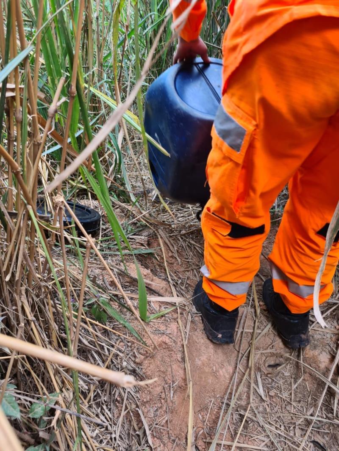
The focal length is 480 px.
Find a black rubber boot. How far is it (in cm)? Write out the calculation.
Position in the image: (286, 318)
Opposite edges: (263, 283), (304, 347)
Size in pixels = √((304 - 263)² + (347 - 283)²) = 76 px
Real size ≈ 23.8 cm
Depth = focal length × real size / size in pixels = 480 × 23.8 / 76 = 150.3 cm
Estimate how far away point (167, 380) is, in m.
1.305
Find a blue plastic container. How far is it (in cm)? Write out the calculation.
Position in the image: (182, 127)
Opposite edges: (177, 200), (188, 63)
Size in pixels = √((188 - 177)² + (200 - 63)²) = 137 px
Real size ≈ 39.4 cm
Depth = focal length × real size / size in pixels = 480 × 39.4 / 137 = 138.0 cm
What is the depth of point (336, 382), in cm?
146.0
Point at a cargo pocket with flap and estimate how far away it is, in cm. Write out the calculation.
Position in the image: (229, 155)
Opposite edges: (227, 95), (228, 206)
Size in pixels = √((228 - 227)² + (206 - 95)²) = 111 px
Real size ≈ 26.1 cm
Depth = focal length × real size / size in pixels = 480 × 26.1 / 111 = 112.9 cm
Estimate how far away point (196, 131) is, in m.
1.292
